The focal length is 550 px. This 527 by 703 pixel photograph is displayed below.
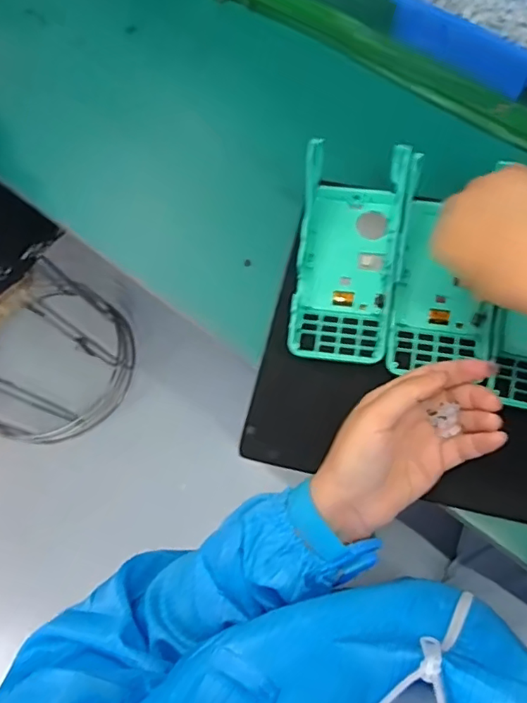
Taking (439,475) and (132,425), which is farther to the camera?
(132,425)

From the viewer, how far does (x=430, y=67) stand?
49.2cm

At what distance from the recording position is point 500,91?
47.2 cm

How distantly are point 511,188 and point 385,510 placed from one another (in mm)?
219

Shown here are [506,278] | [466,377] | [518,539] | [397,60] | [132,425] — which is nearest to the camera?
[506,278]

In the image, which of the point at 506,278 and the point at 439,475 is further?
the point at 439,475

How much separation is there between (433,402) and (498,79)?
0.304 m

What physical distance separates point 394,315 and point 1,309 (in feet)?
1.966

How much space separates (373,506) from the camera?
13.95 inches

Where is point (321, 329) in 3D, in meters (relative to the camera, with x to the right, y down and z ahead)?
(0.049, -0.017, 0.435)

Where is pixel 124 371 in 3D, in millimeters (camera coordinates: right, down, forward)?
(-288, 45, 1194)

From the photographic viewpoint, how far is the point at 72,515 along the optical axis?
4.096ft

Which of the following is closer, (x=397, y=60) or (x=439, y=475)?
(x=439, y=475)

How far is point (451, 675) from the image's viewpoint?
276mm

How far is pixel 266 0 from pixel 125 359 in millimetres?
792

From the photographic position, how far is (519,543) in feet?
1.399

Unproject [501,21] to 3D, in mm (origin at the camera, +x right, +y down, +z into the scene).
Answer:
(208, -285, 460)

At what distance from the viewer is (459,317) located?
1.375 feet

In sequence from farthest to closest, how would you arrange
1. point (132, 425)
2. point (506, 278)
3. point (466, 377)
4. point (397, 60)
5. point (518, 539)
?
point (132, 425), point (397, 60), point (518, 539), point (466, 377), point (506, 278)

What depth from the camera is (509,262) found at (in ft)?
0.980

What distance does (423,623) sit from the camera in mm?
337

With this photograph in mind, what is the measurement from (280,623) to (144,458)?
966 mm

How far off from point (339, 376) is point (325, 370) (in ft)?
0.040
